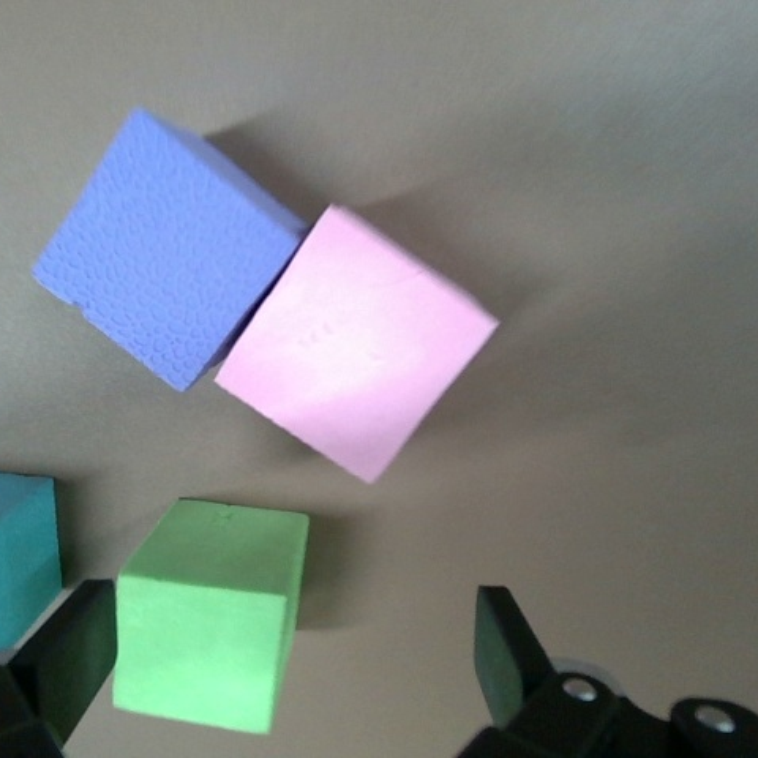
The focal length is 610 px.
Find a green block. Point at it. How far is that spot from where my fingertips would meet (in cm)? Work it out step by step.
Where the fingertips would meet: pixel (296, 616), depth ≈ 16.4 cm
Green block: pixel (212, 618), depth ≈ 21.3 cm
Forward = object depth - fingertip depth = 21.3 - 16.4 = 4.9 cm
Right of the fingertips ≈ -3.2 cm
Down from the fingertips ≈ 1.9 cm
Straight-line distance = sqrt(forward^2 + right^2 + down^2) = sqrt(4.9^2 + (-3.2)^2 + 1.9^2) = 6.2 cm
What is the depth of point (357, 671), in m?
0.285
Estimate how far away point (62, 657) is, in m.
0.121
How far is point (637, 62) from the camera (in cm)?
20.6
